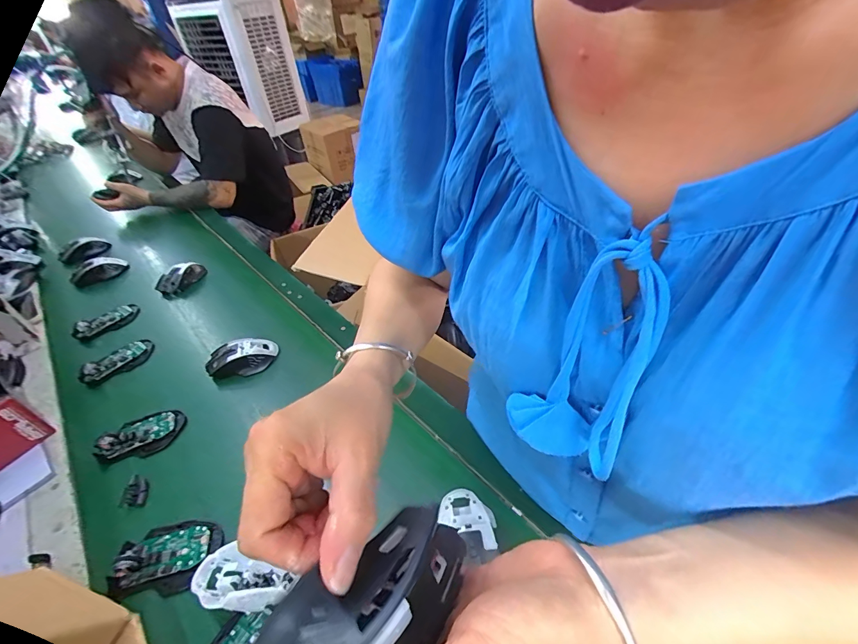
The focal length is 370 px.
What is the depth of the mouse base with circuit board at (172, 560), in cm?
43.0
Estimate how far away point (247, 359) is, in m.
0.63
